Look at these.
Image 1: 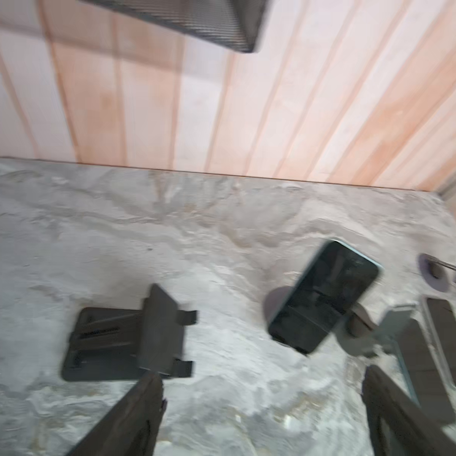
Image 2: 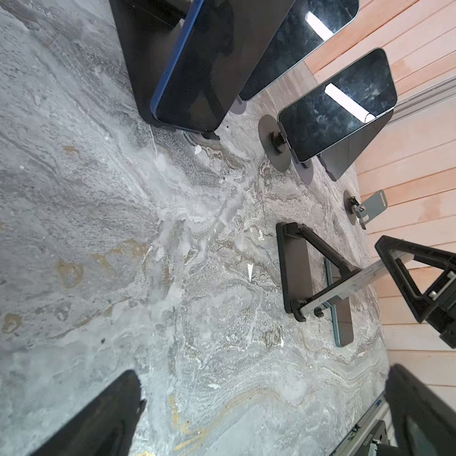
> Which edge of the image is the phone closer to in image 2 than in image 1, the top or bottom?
top
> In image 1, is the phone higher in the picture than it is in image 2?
no
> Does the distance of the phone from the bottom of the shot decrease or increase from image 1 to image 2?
increase
